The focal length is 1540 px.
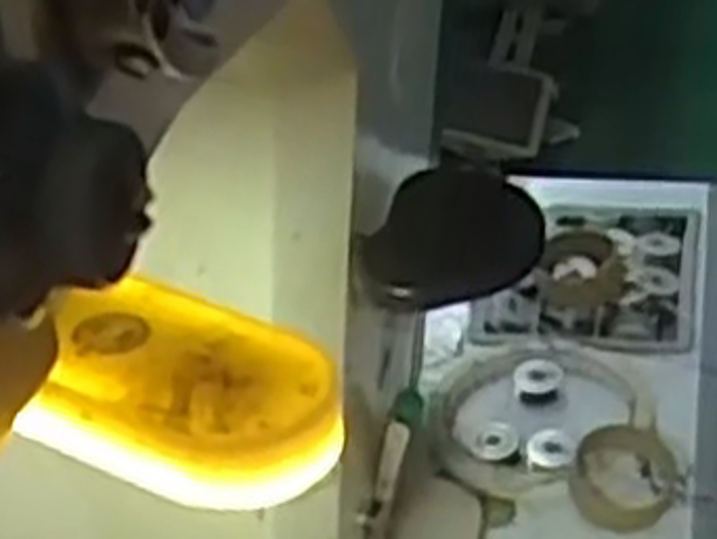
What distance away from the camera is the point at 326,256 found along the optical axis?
381 millimetres

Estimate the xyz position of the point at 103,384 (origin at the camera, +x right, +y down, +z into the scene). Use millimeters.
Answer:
(-37, 17, 226)

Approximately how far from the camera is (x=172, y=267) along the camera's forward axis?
376mm

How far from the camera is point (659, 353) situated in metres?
0.66

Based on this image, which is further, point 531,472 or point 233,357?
point 531,472

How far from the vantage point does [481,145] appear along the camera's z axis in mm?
2030

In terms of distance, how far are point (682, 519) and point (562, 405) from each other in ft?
0.24

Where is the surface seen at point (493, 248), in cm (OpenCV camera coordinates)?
(3.3, -0.5, 37.8)

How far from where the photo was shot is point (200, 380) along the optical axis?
0.23 m

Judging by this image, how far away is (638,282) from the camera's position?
688mm

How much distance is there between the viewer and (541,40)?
2203 mm

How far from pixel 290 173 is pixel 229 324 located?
12.2 cm

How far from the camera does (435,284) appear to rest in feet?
1.20

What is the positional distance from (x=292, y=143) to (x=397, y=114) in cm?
36.1

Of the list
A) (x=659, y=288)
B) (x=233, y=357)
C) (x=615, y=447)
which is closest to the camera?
(x=233, y=357)

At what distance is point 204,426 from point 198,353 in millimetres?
17

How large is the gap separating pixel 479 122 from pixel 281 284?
170.8cm

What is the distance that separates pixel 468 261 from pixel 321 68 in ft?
0.22

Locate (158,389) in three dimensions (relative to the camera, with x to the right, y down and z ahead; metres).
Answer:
(-0.029, 0.017, 0.224)

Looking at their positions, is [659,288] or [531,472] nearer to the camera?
[531,472]

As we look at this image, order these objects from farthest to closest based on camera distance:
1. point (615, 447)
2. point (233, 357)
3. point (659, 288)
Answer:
point (659, 288)
point (615, 447)
point (233, 357)

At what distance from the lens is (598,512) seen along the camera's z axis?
0.58 m
